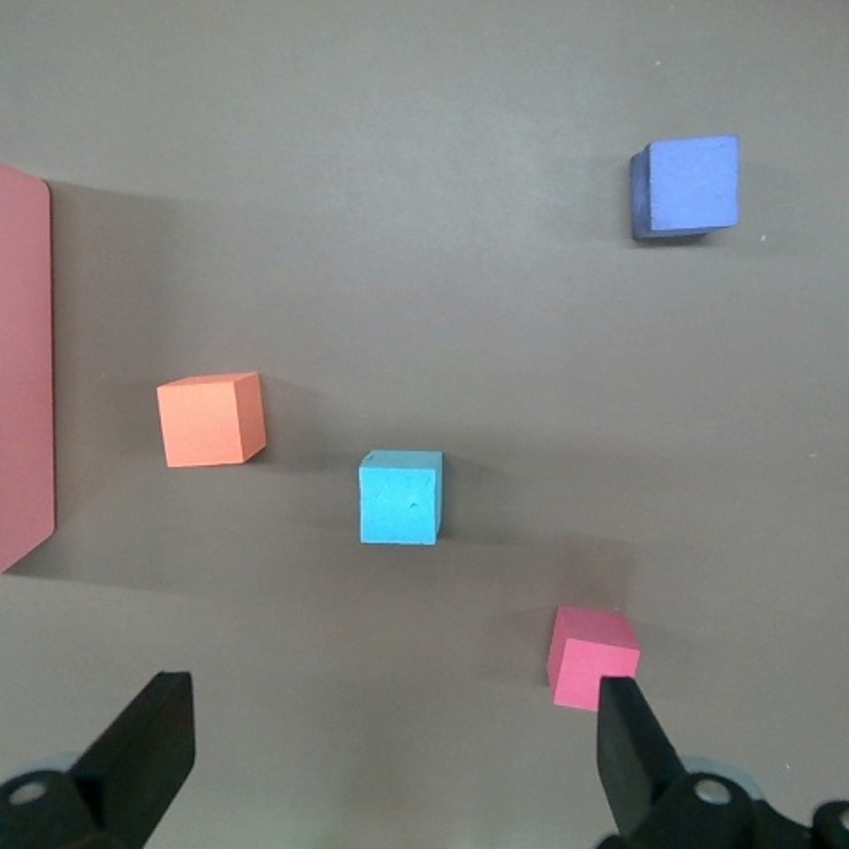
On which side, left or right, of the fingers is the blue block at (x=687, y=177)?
Right

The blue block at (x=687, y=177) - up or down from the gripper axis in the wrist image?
Up

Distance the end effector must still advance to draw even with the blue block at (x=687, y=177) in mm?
318 millimeters

